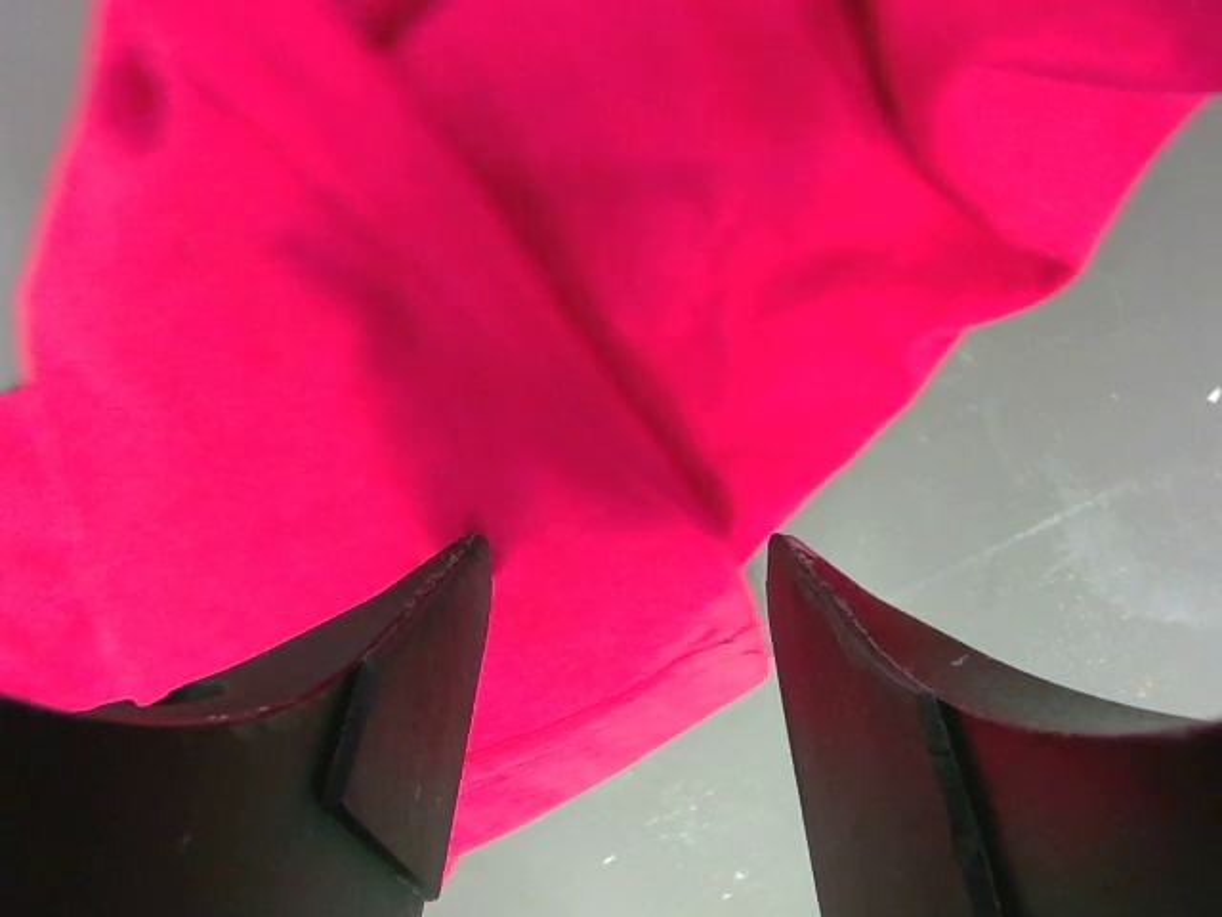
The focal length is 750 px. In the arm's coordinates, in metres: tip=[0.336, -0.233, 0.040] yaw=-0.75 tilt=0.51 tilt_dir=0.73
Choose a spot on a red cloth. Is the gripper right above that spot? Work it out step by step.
Red cloth: at (562, 277)
Spot straight below the gripper: (624, 546)
Gap right in the picture: about -0.011 m
Gap up in the picture: about 0.054 m
Picture right, in the arm's axes = (cos(yaw), sin(yaw)) = (cos(-0.75), sin(-0.75)) = (0.732, -0.682)
Picture up, in the arm's axes = (-sin(yaw), cos(yaw)) = (0.682, 0.732)
Move = gap right * picture right + gap up * picture up = -0.011 * (0.732, -0.682) + 0.054 * (0.682, 0.732) = (0.029, 0.047) m
Target = tip + move = (0.336, -0.233) + (0.029, 0.047) = (0.365, -0.186) m
Length of the move = sqrt(0.029^2 + 0.047^2) = 0.055 m
Lined up (within 0.02 m)? 0.055 >= 0.02, so no
